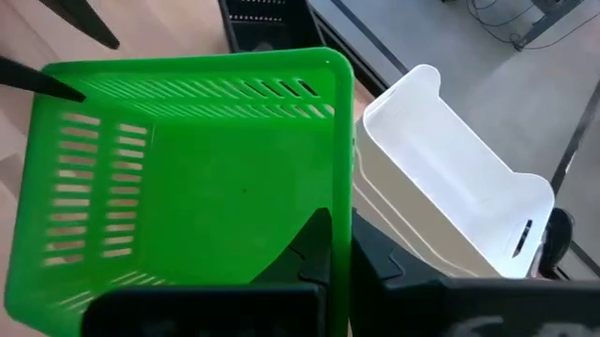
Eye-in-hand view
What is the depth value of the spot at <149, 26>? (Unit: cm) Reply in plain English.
The z-distance from the camera to the spot at <149, 26> is 37.5 centimetres.
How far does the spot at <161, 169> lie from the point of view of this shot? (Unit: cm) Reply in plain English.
From where the picture was taken, the spot at <161, 169> is about 18.1 centimetres away.
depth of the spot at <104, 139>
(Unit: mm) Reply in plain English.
From the lens, the spot at <104, 139> is about 171 millimetres away.
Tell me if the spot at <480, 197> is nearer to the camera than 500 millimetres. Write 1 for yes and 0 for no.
1
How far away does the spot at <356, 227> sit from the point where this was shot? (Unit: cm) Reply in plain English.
In this image, the depth of the spot at <356, 227> is roughly 8.9 centimetres.
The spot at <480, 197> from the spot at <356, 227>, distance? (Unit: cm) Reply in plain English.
Straight-line distance, the spot at <480, 197> to the spot at <356, 227>: 34.7 centimetres.
